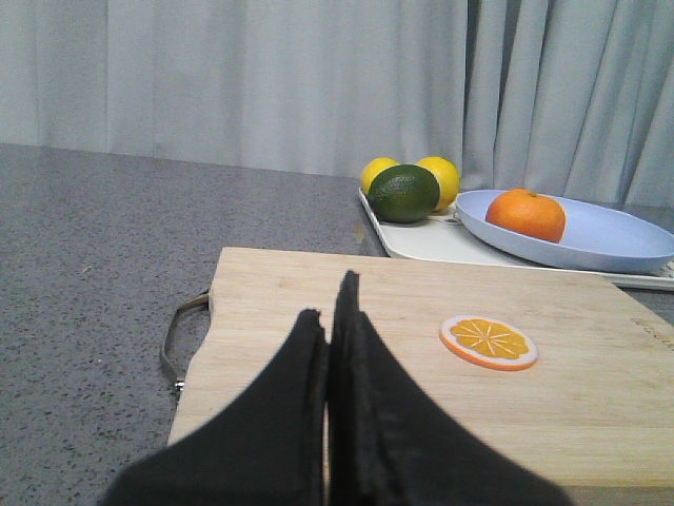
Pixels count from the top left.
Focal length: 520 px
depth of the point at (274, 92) ~741 mm
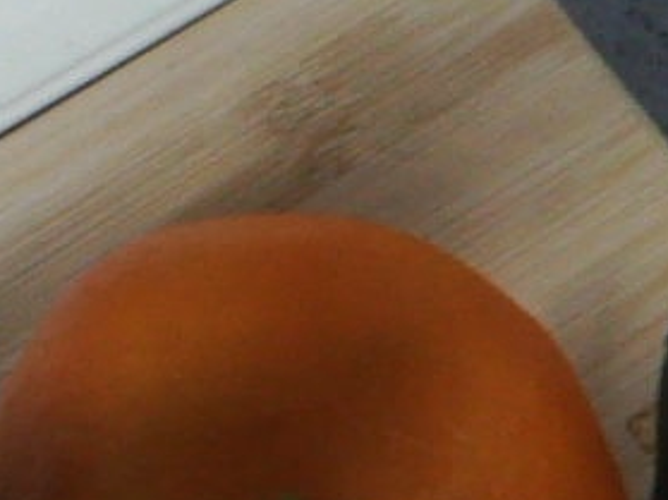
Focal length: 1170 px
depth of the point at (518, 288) ~176 mm
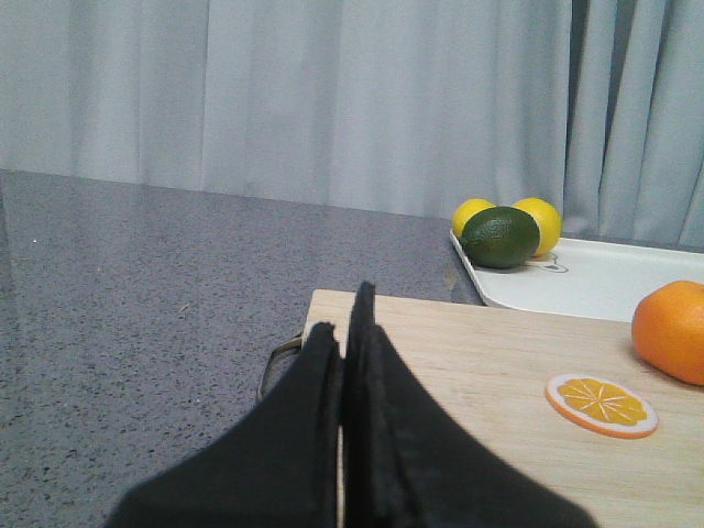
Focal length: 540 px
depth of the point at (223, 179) ~773 mm
